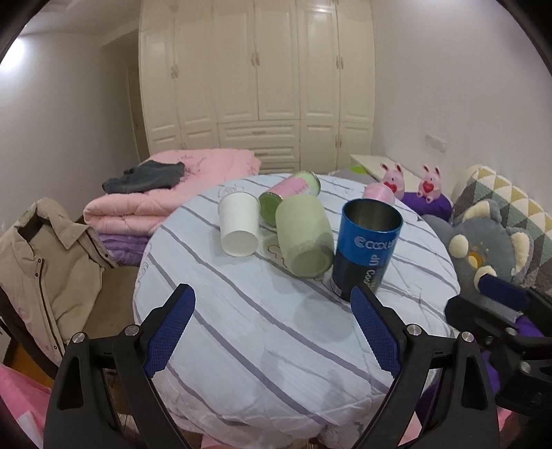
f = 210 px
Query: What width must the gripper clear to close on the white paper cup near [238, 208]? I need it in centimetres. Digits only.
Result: 6
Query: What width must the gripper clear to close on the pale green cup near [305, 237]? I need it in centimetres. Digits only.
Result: 7
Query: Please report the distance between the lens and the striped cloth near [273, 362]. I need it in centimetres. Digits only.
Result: 17
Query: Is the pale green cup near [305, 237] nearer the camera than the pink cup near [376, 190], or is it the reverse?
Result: pale green cup
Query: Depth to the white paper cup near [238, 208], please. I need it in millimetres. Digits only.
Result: 309
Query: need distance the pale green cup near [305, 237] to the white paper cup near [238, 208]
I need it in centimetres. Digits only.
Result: 12
